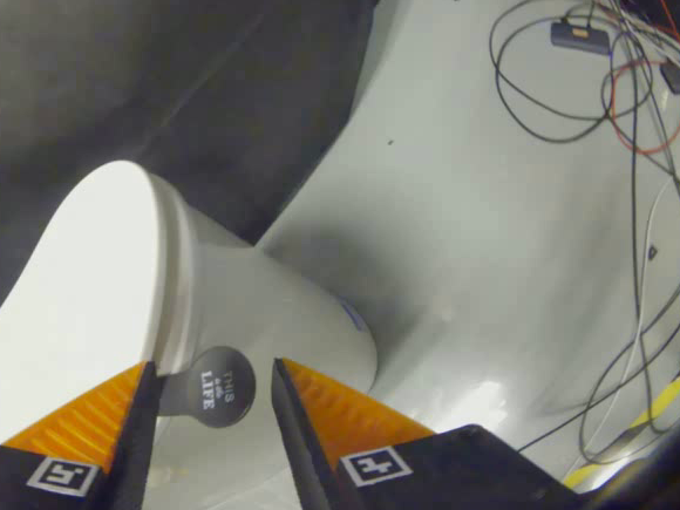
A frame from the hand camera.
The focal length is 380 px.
- Checking: how far is the point at column 196, row 151 from my camera right now? A rough figure will do.
- It's about 45 centimetres away.
- Which has the larger depth value, the point at column 311, row 66 or the point at column 45, row 168?
- I'd go with the point at column 311, row 66.
- Estimate how far the point at column 342, row 60 lies from the point at column 45, row 168 in the physical scene. A rough figure will do.
- Best guess: 46 centimetres.
- Order the point at column 265, row 117 and the point at column 131, row 32 by distance to the camera: which is closest?
- The point at column 131, row 32 is nearer the lens.
